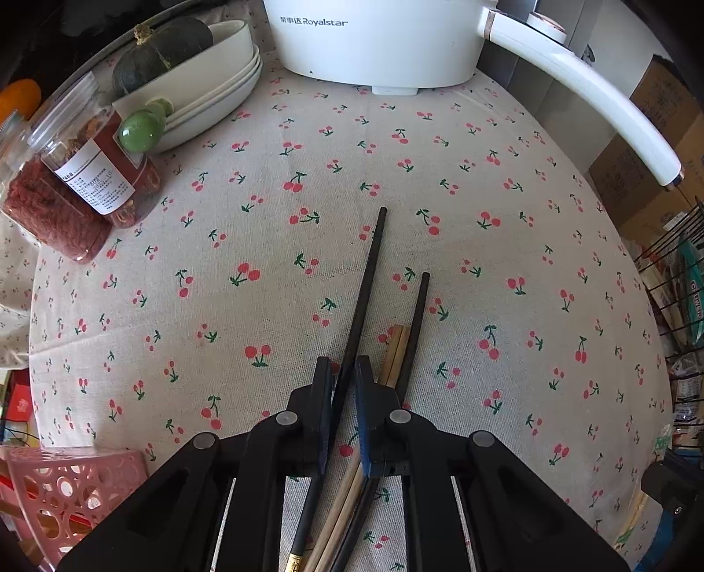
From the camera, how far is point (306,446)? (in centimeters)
7 cm
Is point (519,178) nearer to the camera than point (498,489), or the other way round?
Point (498,489)
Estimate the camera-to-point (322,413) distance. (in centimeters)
9 cm
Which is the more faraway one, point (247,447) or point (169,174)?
Point (169,174)
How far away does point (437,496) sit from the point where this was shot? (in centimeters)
5 cm
